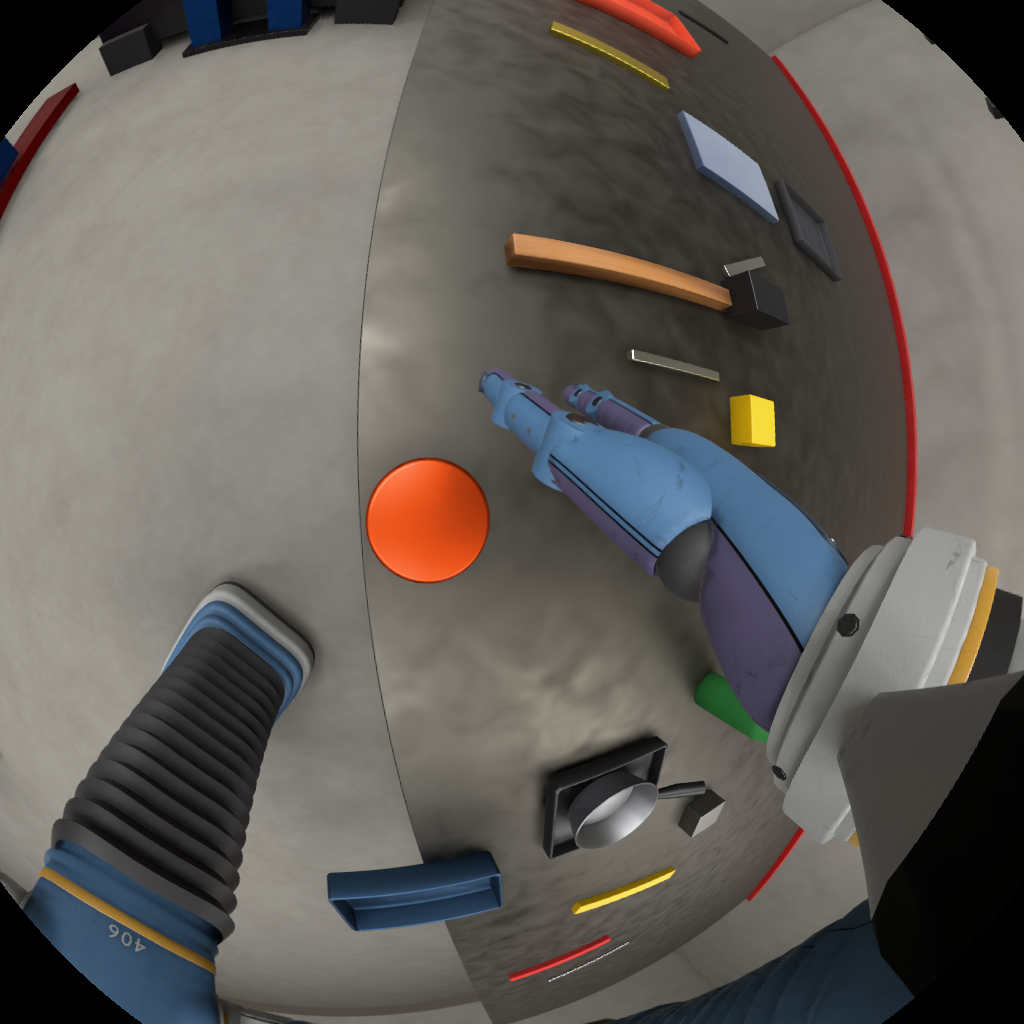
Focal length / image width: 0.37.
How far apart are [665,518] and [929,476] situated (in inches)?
107.75

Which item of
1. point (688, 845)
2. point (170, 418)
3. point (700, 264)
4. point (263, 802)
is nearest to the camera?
point (700, 264)

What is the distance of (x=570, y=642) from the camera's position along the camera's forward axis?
1.175 ft

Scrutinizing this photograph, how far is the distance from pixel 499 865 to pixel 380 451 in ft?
1.82

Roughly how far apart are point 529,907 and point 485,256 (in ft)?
3.08

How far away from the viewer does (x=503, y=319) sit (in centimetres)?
30.0

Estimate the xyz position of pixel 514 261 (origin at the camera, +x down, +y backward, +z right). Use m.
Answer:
(-0.221, -0.285, 0.002)

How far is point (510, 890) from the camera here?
387mm

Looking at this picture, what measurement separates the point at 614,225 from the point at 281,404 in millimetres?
1094

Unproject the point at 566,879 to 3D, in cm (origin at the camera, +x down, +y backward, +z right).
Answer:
(62.5, -42.7, 9.3)

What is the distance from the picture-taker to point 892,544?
44 millimetres

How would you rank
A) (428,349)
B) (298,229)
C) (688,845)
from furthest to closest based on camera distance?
(298,229) → (688,845) → (428,349)

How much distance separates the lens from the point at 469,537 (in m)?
0.27

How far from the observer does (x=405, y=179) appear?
0.814 feet

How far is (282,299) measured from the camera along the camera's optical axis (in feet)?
3.18

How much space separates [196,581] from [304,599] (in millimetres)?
409

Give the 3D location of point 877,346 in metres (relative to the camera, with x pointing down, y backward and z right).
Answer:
(-0.510, -0.702, 1.125)

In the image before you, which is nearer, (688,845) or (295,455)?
(688,845)

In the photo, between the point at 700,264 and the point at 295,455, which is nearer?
the point at 700,264

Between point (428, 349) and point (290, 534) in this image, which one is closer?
point (428, 349)

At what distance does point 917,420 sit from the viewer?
1.31 meters

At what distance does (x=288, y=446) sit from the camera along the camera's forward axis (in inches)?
41.26

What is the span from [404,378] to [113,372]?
1457 millimetres
